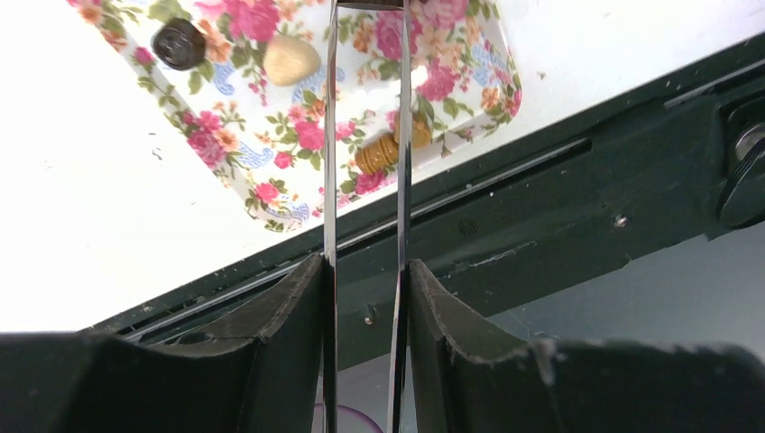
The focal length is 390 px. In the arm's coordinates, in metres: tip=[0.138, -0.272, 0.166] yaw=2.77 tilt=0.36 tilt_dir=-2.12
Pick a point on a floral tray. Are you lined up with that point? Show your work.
Floral tray: pixel (248, 122)
Where the gripper would land: (362, 136)
Gap right in the image: about -0.079 m
Gap up in the image: about 0.011 m
Image right, in the arm's axes = (cos(yaw), sin(yaw)) = (cos(2.77), sin(2.77)) = (-0.932, 0.363)
Image up, in the arm's axes = (-sin(yaw), cos(yaw)) = (-0.363, -0.932)
Move = gap right * image right + gap up * image up = -0.079 * (-0.932, 0.363) + 0.011 * (-0.363, -0.932) = (0.070, -0.039) m
New position = tip + move = (0.138, -0.272) + (0.070, -0.039) = (0.208, -0.311) m
Distance to move = sqrt(0.070^2 + (-0.039)^2) = 0.080 m
Lined up (within 0.02 m)? 0.080 >= 0.02, so no
